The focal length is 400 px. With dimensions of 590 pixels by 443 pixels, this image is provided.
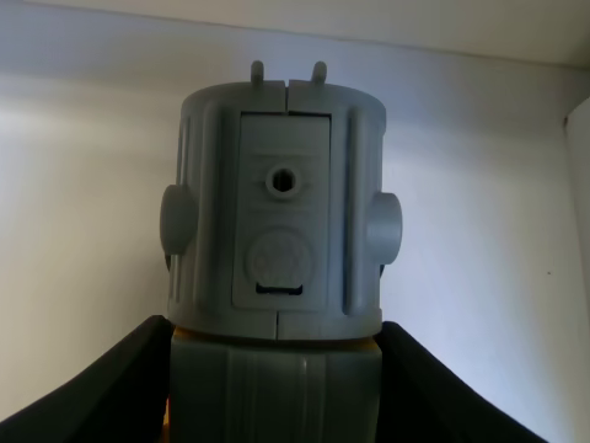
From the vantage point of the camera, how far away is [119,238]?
15.0 cm

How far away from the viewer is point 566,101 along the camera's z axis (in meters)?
0.190

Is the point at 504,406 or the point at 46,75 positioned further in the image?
the point at 46,75

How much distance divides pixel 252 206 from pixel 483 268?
0.118 metres

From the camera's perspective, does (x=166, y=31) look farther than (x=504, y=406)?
Yes

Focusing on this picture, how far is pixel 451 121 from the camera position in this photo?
183 mm

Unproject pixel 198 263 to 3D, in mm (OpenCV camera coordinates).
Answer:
(-19, 8, 75)

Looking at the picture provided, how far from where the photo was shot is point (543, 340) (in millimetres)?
152

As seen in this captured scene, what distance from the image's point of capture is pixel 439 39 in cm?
18.7

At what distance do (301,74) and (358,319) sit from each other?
0.461 ft

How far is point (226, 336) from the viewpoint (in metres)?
0.073

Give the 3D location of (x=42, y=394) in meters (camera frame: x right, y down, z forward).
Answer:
(-0.087, 0.060, 0.127)

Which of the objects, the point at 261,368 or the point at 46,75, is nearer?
the point at 261,368

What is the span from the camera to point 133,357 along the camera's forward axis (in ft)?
0.221

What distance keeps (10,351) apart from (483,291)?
17.4 centimetres

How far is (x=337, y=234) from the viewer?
76 mm

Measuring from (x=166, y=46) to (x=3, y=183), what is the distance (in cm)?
9.7

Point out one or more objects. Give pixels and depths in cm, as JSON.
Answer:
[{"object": "grey robot toy", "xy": [278, 211], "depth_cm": 7.5}]
